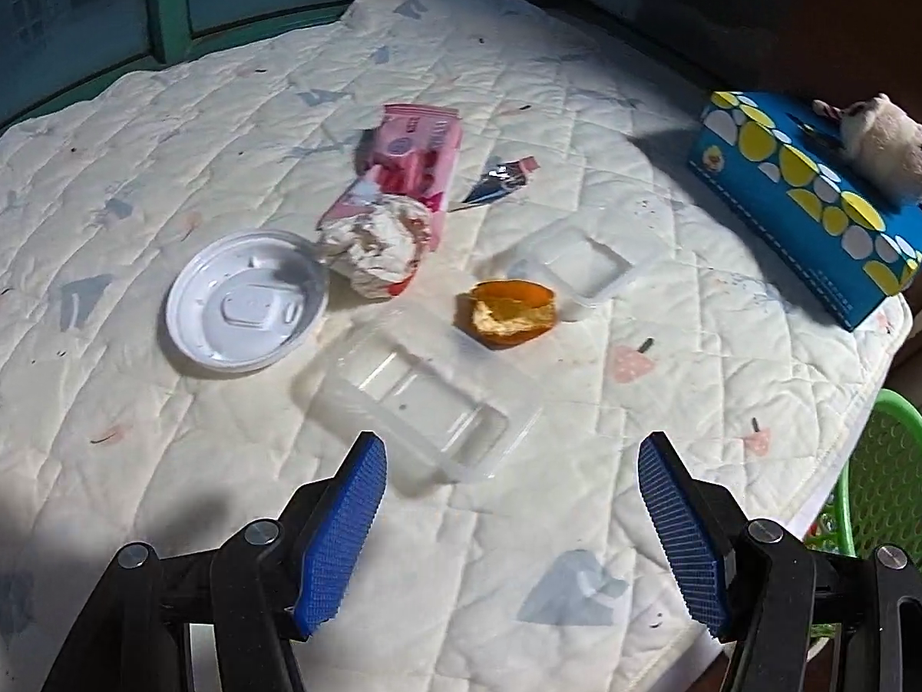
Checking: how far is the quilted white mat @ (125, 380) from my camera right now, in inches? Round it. 8 in
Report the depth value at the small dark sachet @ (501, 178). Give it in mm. 344 mm
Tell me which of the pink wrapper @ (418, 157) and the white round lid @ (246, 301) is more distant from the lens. the pink wrapper
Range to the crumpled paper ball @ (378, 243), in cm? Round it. 22 cm
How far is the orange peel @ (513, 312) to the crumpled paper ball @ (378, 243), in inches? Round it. 3 in
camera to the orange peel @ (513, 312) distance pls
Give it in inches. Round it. 10 in
